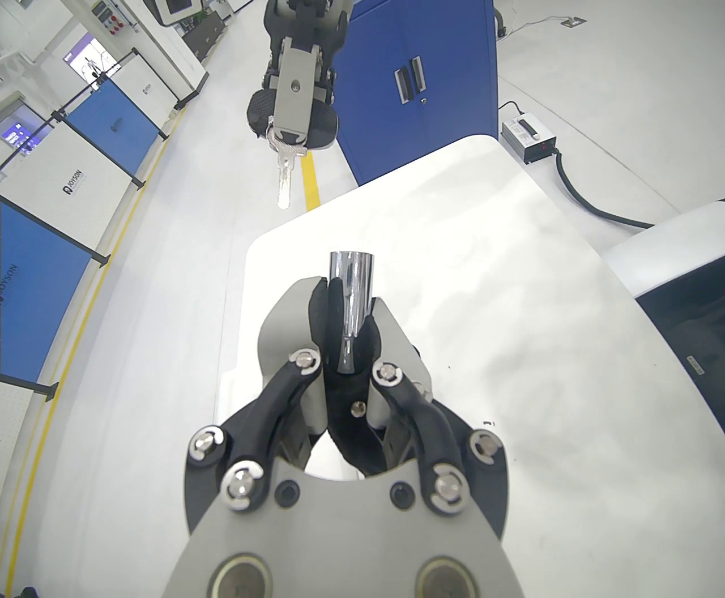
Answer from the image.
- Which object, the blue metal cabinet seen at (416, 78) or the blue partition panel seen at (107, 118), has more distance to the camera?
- Farther: the blue partition panel
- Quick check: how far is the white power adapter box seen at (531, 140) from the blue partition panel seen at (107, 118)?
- My estimate is 503.2 centimeters.
